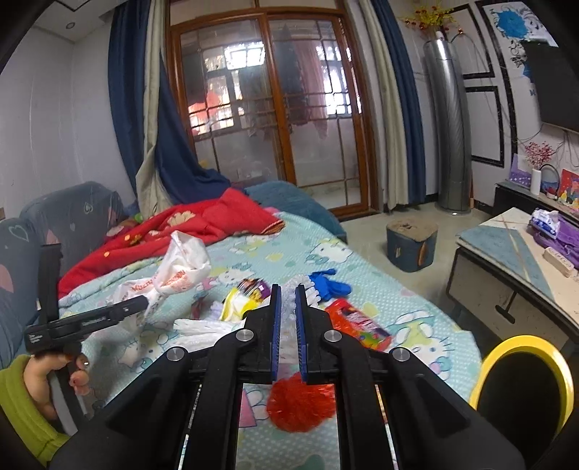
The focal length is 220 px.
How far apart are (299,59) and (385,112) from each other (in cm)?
91.4

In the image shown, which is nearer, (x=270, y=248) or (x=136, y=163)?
(x=270, y=248)

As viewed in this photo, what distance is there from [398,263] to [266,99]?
1605 mm

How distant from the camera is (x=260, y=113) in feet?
5.381

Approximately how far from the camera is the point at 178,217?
2.147 feet

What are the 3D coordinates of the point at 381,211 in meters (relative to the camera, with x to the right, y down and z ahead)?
(0.935, -0.255, 2.065)

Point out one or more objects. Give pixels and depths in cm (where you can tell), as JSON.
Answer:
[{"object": "blue glove", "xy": [329, 285], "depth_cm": 31.8}, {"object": "red mesh ball", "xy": [300, 405]}, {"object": "low table", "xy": [514, 260]}, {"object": "yellow wrapper", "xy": [235, 306], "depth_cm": 25.5}, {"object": "Hello Kitty sheet", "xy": [362, 274], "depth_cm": 36.0}, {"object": "red snack packet", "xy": [358, 322], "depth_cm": 24.0}]

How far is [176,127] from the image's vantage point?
1306mm

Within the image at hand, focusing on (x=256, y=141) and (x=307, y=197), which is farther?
(x=256, y=141)

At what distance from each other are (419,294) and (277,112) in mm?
1670

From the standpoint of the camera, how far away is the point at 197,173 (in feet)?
4.847

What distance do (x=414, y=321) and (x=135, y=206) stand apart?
1.958 metres

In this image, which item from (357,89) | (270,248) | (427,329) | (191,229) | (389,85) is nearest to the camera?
(427,329)

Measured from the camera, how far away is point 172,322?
1.016ft

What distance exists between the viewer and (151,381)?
0.049 m

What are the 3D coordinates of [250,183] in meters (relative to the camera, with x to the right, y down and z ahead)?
(-0.323, -0.461, 1.860)

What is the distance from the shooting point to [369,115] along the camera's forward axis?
1758mm

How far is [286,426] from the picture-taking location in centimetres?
13.6
